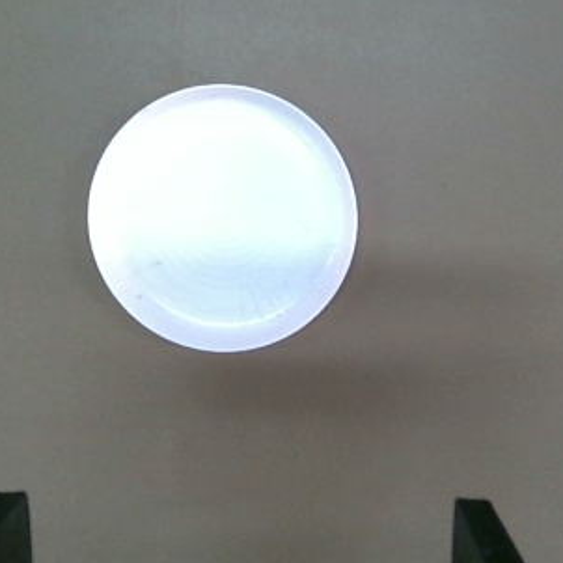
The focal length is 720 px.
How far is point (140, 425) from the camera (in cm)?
54.0
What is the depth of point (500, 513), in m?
0.549
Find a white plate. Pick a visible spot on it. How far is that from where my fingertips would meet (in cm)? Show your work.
Where the fingertips would meet: at (248, 515), depth ~ 16.4 cm
White plate: at (222, 202), depth ~ 50.7 cm
Ahead = object depth - fingertip depth = 50.7 - 16.4 = 34.3 cm
Right of the fingertips ~ -4.0 cm
Down from the fingertips ~ -9.5 cm
Distance = sqrt(ahead**2 + right**2 + down**2) = sqrt(34.3**2 + (-4.0)**2 + (-9.5)**2) = 35.8 cm
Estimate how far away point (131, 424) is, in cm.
54.0
